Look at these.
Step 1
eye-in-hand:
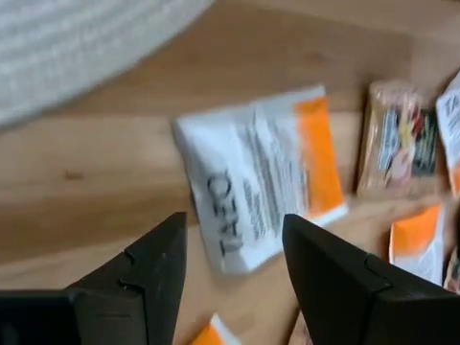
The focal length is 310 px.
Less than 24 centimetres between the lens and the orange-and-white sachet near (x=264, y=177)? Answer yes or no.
Yes.

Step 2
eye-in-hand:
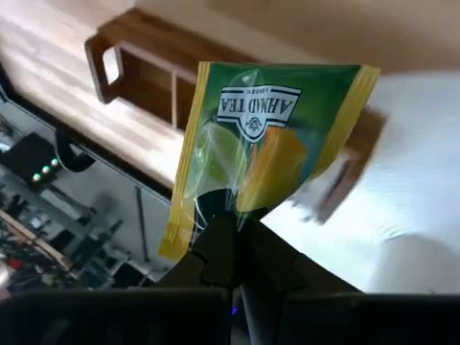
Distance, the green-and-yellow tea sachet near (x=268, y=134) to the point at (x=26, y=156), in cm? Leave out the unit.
370.8

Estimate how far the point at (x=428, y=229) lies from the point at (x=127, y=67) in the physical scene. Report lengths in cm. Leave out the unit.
32.4

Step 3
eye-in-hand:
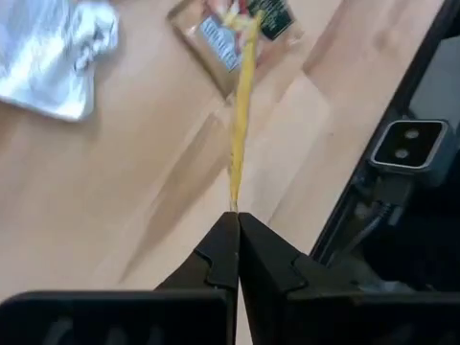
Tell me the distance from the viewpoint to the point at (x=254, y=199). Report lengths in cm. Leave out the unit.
21.8

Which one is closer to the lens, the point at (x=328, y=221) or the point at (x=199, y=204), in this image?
point at (x=199, y=204)

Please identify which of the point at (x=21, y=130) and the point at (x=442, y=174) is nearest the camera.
point at (x=21, y=130)

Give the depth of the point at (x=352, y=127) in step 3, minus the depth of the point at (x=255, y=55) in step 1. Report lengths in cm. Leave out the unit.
13.1

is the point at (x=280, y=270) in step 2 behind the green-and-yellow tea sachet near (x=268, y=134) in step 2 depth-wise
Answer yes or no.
No.

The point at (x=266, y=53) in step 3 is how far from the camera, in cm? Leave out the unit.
20.9

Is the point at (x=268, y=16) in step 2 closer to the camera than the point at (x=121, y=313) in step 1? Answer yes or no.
No.

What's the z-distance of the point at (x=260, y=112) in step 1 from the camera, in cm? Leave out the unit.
13.6

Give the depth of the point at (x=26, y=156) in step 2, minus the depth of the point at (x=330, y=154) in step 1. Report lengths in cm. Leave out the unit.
295.6

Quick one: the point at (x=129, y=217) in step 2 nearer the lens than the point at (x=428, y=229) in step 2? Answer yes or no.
No.

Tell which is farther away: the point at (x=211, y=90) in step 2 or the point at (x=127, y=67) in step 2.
point at (x=127, y=67) in step 2

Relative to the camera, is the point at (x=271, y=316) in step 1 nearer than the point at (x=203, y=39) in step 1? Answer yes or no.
No.

